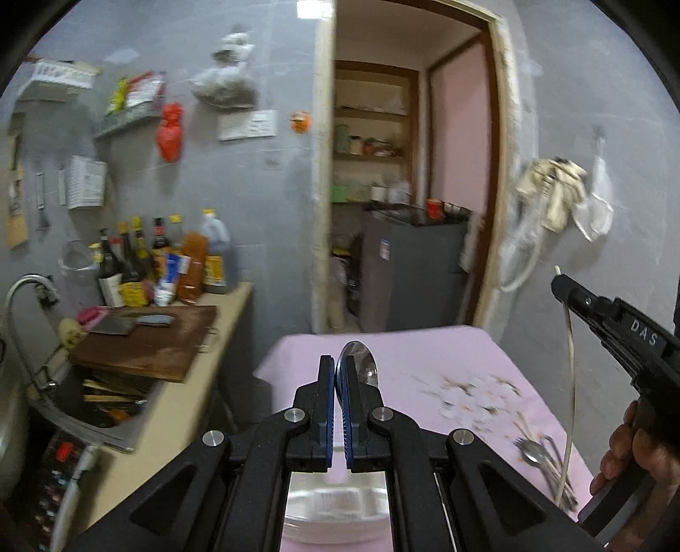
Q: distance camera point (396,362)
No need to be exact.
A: About 0.49 m.
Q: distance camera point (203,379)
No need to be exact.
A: About 0.41 m.
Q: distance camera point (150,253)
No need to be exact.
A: About 0.68 m.
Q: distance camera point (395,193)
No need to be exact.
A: About 1.88 m.
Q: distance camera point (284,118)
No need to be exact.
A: About 0.62 m.
